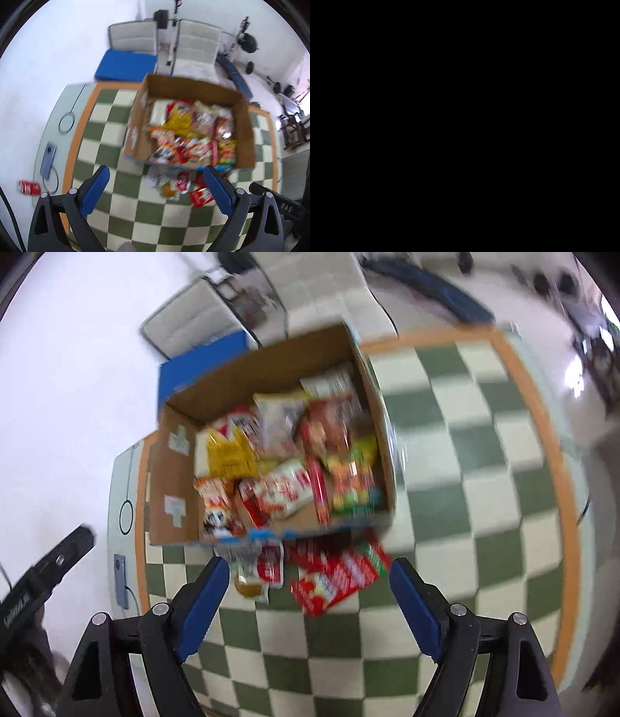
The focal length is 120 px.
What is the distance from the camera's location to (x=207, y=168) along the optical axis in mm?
102

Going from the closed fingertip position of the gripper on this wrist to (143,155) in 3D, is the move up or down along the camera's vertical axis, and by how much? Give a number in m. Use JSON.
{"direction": "down", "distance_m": 0.034}

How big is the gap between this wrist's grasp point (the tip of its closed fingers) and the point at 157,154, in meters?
0.175

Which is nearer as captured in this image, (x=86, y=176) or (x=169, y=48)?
(x=86, y=176)

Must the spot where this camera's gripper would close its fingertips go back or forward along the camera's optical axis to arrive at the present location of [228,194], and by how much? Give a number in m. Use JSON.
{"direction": "back", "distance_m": 0.067}

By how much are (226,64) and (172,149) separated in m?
1.772

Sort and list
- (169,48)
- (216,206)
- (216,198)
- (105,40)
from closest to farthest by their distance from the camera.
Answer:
(216,198), (216,206), (105,40), (169,48)

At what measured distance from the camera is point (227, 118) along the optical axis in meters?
0.346

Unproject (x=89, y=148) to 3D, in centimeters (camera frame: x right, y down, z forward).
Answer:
(-22.0, 5.8, 35.4)

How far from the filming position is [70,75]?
1.602 feet

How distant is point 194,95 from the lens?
36.6 cm

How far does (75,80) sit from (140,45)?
57.7 centimetres

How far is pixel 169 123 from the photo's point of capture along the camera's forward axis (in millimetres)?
322

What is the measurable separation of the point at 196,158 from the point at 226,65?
170.6 centimetres

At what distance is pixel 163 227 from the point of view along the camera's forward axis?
262 millimetres

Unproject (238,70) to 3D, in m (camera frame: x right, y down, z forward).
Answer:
(1.521, -1.110, 1.565)

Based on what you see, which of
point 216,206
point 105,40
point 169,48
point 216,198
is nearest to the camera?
point 216,198

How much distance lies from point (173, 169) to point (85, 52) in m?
0.805

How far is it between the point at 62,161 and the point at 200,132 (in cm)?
49.2

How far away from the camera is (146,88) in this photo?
350 mm

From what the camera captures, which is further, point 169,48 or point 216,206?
point 169,48

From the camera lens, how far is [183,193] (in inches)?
11.84

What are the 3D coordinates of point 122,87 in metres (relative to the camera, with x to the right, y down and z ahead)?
(-0.131, -0.174, 0.443)

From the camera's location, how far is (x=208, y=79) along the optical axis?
0.856 metres

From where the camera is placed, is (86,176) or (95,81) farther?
(95,81)

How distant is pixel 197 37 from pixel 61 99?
3.611 feet

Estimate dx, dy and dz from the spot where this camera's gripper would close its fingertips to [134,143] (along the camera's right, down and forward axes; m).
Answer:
(-0.054, -0.003, 0.182)
